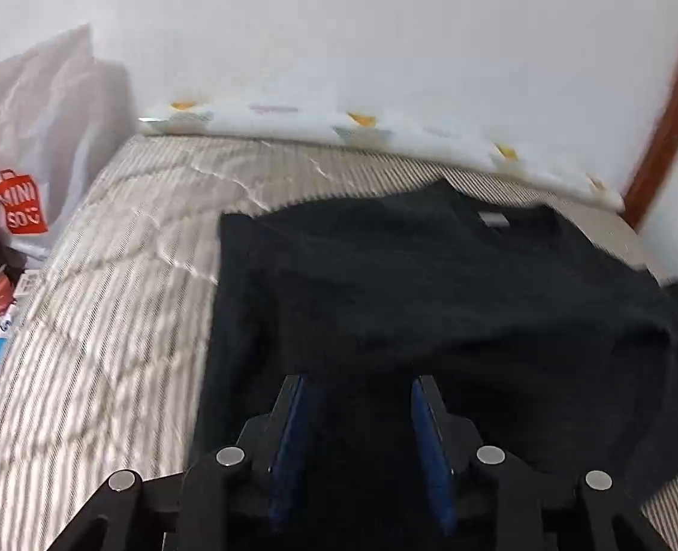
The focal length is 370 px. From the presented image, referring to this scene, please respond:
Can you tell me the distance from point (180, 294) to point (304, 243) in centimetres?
9.6

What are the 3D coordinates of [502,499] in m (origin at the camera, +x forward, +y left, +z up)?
(0.058, -0.032, -0.044)

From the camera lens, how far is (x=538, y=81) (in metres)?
0.490

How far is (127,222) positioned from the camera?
28.4 cm

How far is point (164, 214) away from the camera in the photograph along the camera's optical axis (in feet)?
0.987

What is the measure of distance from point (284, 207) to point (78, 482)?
247mm

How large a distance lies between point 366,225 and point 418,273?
67mm

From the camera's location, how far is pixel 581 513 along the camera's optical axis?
0.052 m

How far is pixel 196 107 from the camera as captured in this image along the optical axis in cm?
42.3

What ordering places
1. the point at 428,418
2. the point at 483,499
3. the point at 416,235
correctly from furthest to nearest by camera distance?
the point at 416,235 > the point at 428,418 > the point at 483,499

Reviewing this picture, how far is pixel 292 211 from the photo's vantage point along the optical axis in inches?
11.57

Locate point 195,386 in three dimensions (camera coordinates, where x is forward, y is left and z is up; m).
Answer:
(0.190, 0.082, -0.062)

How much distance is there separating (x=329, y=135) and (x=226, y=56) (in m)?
0.183

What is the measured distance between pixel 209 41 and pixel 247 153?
0.177 m

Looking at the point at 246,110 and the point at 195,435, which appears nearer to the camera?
the point at 195,435

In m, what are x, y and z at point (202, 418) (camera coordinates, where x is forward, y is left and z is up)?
(0.167, 0.069, -0.071)

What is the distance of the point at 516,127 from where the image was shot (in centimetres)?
54.1

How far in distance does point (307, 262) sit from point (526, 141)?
0.522 m

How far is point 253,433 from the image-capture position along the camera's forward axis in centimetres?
8.5

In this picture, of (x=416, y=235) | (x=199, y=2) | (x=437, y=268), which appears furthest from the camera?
(x=199, y=2)

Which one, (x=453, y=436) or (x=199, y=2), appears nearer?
(x=453, y=436)

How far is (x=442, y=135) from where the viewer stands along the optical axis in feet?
1.650
